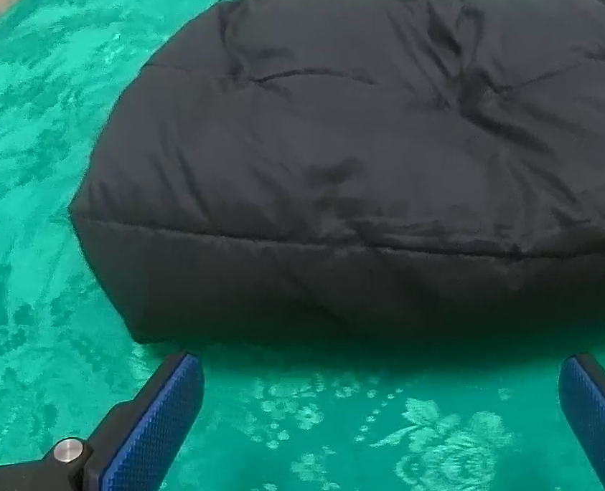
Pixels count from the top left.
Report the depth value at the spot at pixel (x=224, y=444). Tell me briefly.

Looks like 17.9 cm.

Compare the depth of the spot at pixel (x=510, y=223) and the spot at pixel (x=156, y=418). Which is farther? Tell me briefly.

Looks like the spot at pixel (x=510, y=223).

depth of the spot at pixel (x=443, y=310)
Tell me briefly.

15.1 cm from the camera.

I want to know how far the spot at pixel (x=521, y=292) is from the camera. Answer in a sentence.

It's roughly 14.1 cm from the lens.

